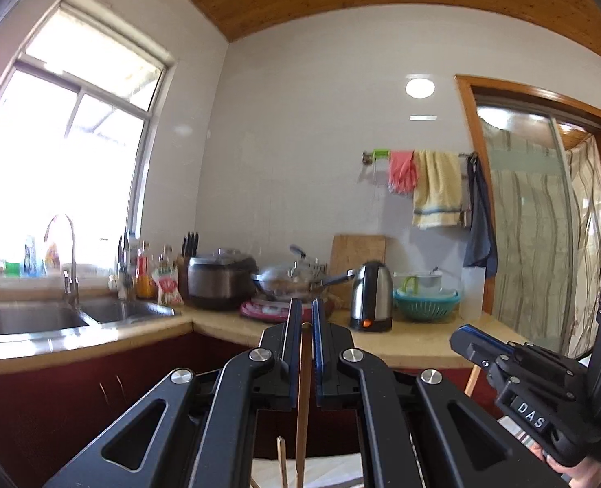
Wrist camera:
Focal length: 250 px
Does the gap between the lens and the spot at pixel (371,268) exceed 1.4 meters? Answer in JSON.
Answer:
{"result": false}
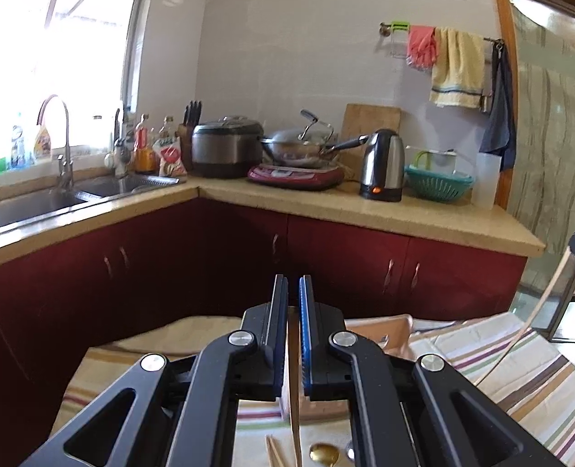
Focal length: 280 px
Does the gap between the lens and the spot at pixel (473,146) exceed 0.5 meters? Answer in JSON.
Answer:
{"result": true}
